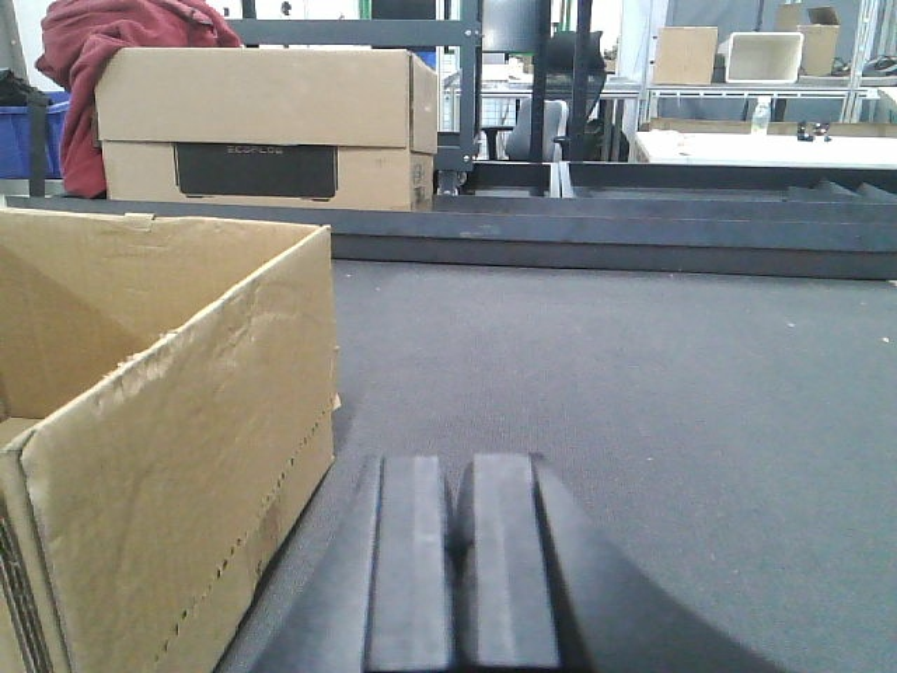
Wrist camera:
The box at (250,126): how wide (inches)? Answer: 8.1
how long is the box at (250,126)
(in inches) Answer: 19.0
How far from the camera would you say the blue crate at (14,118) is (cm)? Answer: 137.7
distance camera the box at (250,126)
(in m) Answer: 0.947
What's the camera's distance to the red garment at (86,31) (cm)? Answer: 96.1
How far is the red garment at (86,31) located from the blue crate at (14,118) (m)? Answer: 0.548
